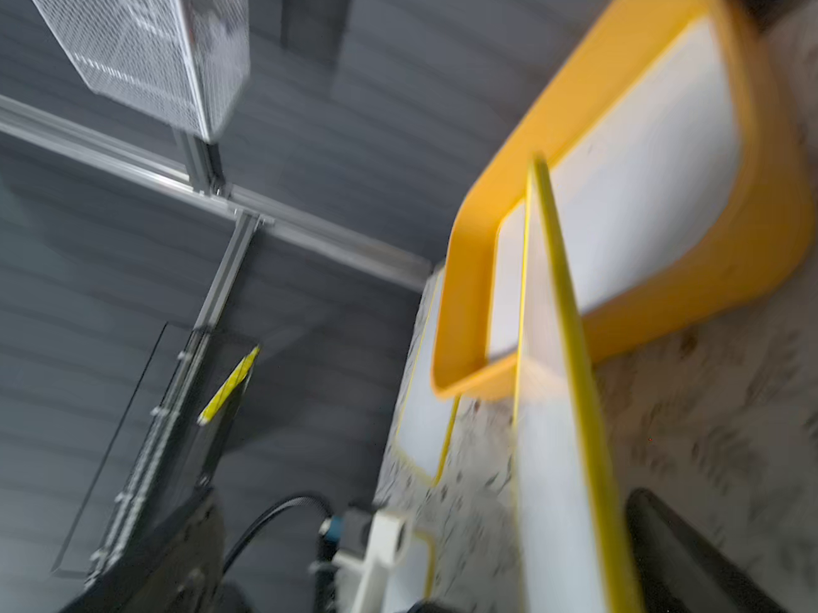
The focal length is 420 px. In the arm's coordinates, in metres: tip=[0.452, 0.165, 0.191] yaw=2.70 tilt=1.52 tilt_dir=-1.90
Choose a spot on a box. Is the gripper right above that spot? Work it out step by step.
Box: at (777, 230)
Where the gripper would land: right of the image
Offset right in the image ≈ 0.073 m, ignoring height (the point only appears left of the landing spot because of the viewpoint)
Offset up in the image ≈ 0.129 m
Image right, in the arm's axes = (cos(yaw), sin(yaw)) = (cos(2.70), sin(2.70)) = (-0.904, 0.427)
Image up, in the arm's axes = (-sin(yaw), cos(yaw)) = (-0.427, -0.904)
Move = offset right × image right + offset up × image up = 0.073 × (-0.904, 0.427) + 0.129 × (-0.427, -0.904) = (-0.121, -0.085) m
Target = tip + move = (0.452, 0.165) + (-0.121, -0.085) = (0.331, 0.080) m
Length of the move = √((-0.121)² + (-0.085)²) = 0.148 m
Lined up (within 0.02 m)? 0.148 ≥ 0.02, so no
